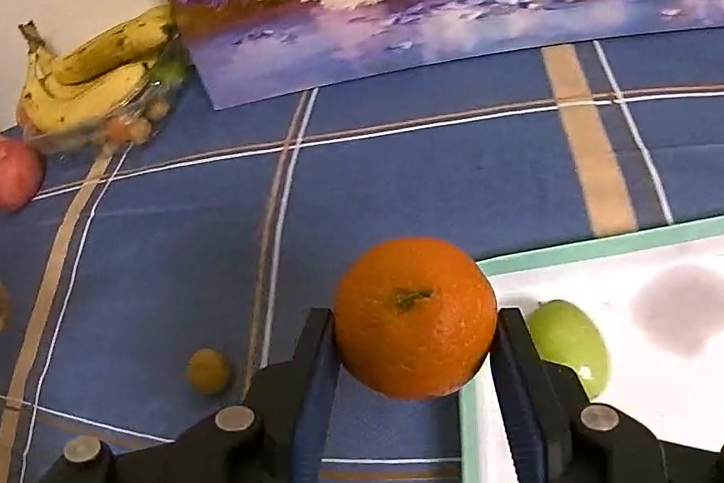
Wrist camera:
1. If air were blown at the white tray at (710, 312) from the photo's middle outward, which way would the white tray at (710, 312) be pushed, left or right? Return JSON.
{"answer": "right"}
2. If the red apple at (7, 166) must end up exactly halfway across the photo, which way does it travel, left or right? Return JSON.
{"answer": "right"}
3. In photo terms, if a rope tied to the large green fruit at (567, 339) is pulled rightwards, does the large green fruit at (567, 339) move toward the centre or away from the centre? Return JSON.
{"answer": "away from the centre"}
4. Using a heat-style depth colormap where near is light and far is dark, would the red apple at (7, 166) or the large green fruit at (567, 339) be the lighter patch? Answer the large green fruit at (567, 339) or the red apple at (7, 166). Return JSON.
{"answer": "the large green fruit"}
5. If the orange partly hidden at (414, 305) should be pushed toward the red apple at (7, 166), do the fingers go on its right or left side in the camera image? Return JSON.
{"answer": "right"}
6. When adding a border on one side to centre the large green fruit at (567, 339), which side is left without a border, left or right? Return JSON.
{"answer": "left"}
